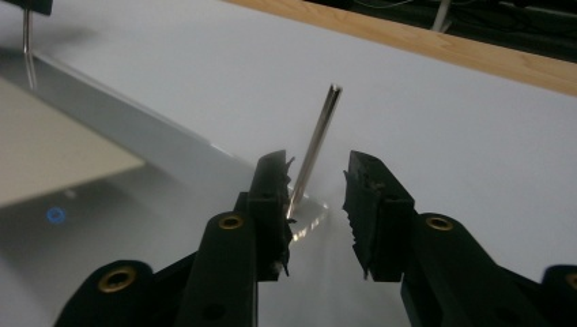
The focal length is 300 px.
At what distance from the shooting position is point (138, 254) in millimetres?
159

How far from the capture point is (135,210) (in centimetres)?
17.6

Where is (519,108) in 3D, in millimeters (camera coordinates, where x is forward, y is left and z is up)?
(214, -170, 41)

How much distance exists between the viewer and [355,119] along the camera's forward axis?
0.215m

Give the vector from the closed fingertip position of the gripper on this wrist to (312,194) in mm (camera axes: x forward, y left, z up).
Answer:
(65, -6, -10)

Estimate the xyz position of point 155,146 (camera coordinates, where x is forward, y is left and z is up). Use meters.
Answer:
(0.208, 0.093, 0.013)

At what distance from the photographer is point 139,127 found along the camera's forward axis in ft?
0.727

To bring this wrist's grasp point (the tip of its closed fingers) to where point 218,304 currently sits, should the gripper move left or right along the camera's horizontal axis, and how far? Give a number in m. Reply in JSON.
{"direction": "left", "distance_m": 0.021}

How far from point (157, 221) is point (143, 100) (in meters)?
0.119

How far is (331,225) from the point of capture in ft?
0.538

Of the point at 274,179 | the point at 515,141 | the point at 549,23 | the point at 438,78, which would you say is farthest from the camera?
the point at 549,23

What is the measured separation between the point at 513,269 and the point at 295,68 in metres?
0.205

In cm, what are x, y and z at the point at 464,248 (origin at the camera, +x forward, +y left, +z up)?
(6.2, -3.8, -1.8)

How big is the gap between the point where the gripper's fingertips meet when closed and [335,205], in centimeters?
6.4

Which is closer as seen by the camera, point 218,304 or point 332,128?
point 218,304

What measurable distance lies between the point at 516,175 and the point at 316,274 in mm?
138

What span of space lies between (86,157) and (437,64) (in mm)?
284

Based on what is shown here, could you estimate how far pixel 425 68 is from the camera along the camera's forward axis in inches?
9.78

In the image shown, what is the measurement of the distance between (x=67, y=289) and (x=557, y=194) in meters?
0.272

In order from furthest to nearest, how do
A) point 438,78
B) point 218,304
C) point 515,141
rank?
1. point 438,78
2. point 515,141
3. point 218,304

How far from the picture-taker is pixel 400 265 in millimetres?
78

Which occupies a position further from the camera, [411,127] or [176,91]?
[176,91]

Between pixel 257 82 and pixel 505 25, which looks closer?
pixel 257 82

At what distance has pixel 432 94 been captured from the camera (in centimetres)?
22.8

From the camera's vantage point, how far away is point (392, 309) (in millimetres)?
136

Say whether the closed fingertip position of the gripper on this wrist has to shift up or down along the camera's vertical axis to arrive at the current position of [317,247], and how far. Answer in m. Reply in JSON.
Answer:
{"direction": "down", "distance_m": 0.036}

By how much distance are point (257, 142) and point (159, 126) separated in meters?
0.078
